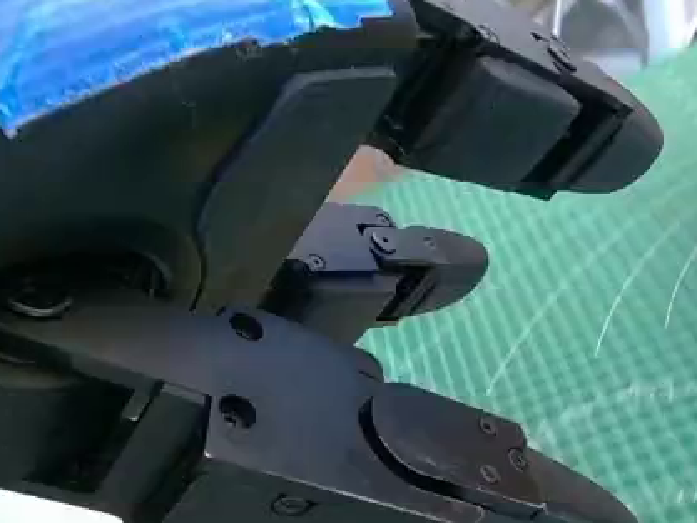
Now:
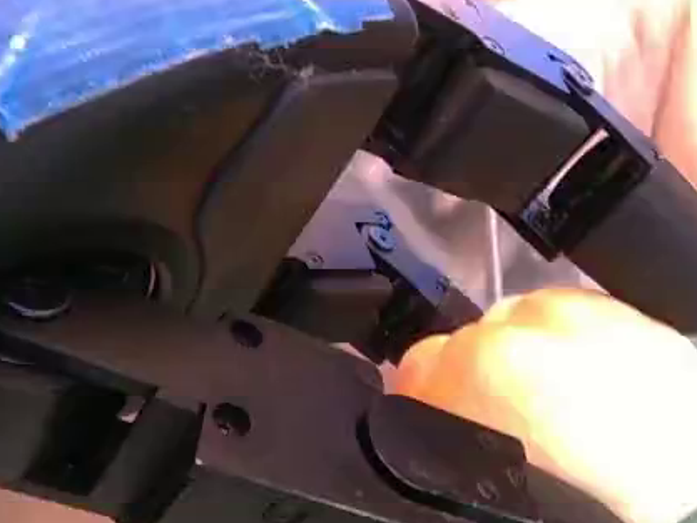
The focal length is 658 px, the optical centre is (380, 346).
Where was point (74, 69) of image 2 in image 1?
moved
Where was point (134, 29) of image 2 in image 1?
moved
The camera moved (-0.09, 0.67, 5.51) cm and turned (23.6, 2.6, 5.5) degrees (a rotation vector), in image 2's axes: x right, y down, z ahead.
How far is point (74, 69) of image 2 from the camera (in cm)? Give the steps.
Match in image 1: it moved, so can't triangulate
Estimated depth ≈ 5.2 cm
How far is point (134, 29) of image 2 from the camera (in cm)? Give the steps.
Match in image 1: it moved, so can't triangulate
Estimated depth ≈ 5.4 cm
